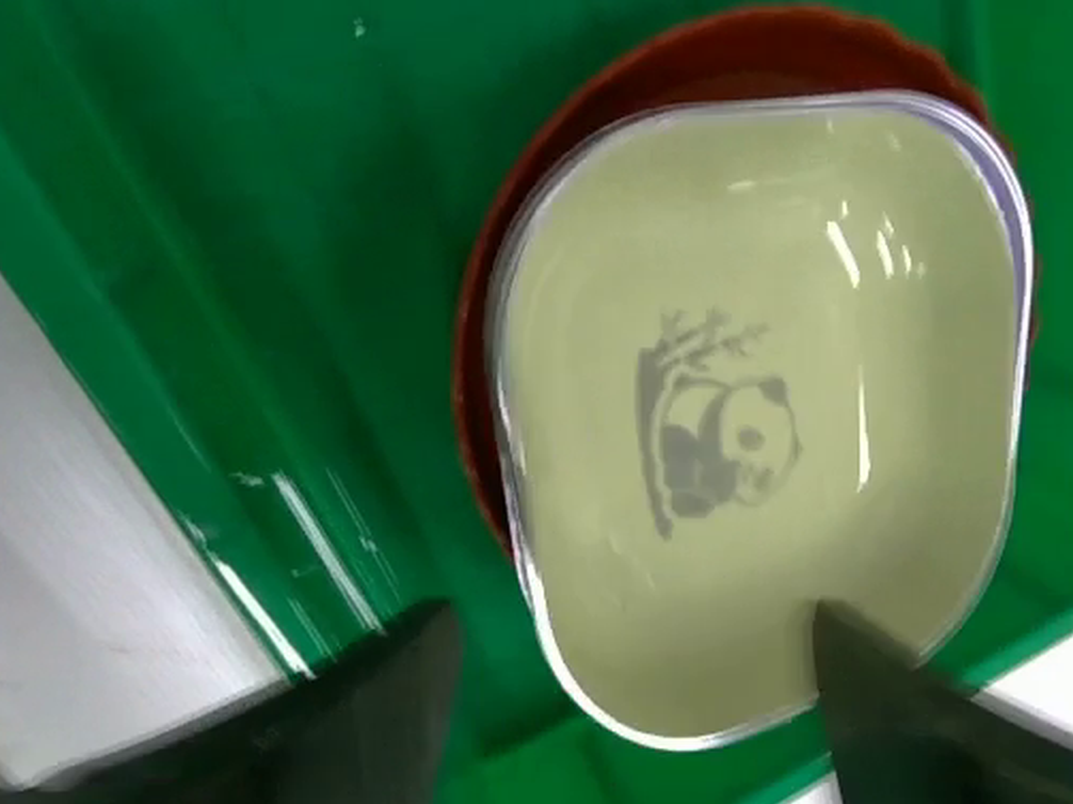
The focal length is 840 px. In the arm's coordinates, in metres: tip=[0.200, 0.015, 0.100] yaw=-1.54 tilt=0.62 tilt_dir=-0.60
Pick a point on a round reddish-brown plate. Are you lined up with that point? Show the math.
Round reddish-brown plate: at (798, 50)
Going straight down, the gripper lands at: (548, 509)
Offset right in the picture ~ 0.075 m
Offset up in the picture ~ 0.100 m
Picture right, in the arm's axes = (cos(yaw), sin(yaw)) = (cos(-1.54), sin(-1.54)) = (0.031, -1.000)
Picture up, in the arm's axes = (-sin(yaw), cos(yaw)) = (1.000, 0.031)
Move = offset right * picture right + offset up * picture up = 0.075 * (0.031, -1.000) + 0.100 * (1.000, 0.031) = (0.102, -0.072) m
New position = tip + move = (0.200, 0.015) + (0.102, -0.072) = (0.302, -0.057) m
Distance to move = sqrt(0.102**2 + (-0.072)**2) = 0.125 m
Lined up (within 0.02 m)? 0.125 >= 0.02, so no
